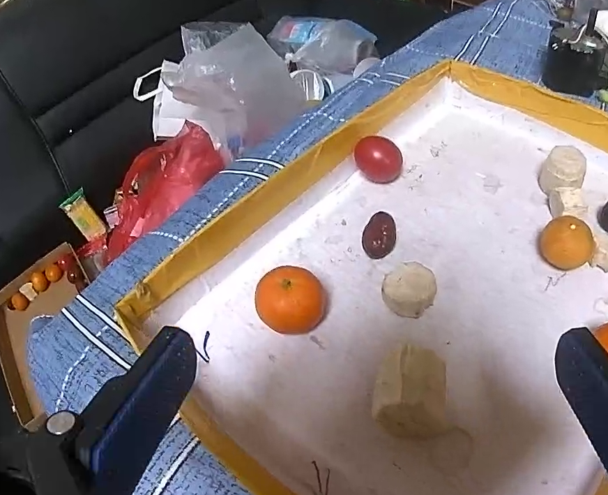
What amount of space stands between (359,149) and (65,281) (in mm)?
611

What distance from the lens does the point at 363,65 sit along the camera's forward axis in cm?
80.2

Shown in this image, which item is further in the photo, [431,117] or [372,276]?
[431,117]

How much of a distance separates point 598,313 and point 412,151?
0.166 metres

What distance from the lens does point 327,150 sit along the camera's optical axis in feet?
0.820

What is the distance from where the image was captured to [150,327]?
0.206m

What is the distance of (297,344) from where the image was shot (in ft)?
0.684

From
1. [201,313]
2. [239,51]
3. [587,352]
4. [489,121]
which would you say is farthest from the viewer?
[239,51]

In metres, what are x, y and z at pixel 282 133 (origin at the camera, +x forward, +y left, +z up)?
(0.314, 0.018, 0.084)

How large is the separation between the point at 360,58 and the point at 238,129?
1.244 feet

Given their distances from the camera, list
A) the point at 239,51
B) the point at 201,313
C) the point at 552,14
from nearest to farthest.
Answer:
the point at 201,313, the point at 552,14, the point at 239,51

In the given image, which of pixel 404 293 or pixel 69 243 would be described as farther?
pixel 69 243

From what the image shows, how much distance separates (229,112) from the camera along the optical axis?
22.69 inches

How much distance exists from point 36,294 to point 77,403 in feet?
1.860

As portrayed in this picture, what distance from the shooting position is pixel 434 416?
0.518 feet

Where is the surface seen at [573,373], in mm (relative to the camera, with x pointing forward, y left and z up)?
(84, -62, -32)

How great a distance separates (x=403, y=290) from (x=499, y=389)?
67 millimetres

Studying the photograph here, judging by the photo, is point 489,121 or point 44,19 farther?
point 44,19

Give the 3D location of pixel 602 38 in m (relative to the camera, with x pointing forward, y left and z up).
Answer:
(0.285, -0.265, 0.186)

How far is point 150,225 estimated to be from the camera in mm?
544

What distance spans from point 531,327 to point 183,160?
49.9 centimetres

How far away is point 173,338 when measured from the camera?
0.101 meters

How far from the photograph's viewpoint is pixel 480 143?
0.286 meters
